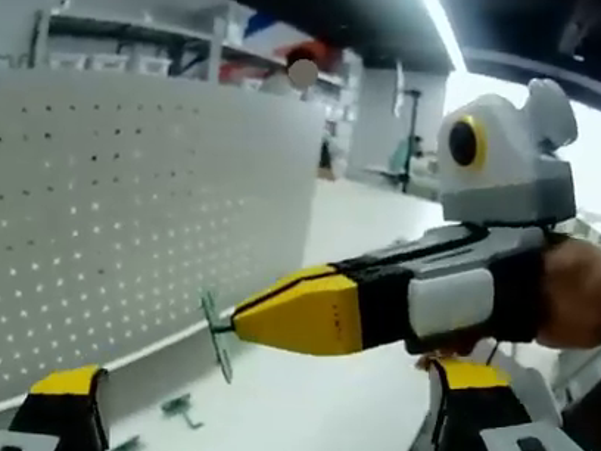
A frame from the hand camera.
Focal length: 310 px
Of the pair the spot at (161,128) and the spot at (380,158), the one farther out is the spot at (380,158).
The spot at (398,89) sits deeper in the scene than the white perforated mounting plate at pixel (69,229), by 174.1 cm.
The camera's distance to the spot at (118,229) is greater than its distance to the spot at (458,316) by 21.1 cm.
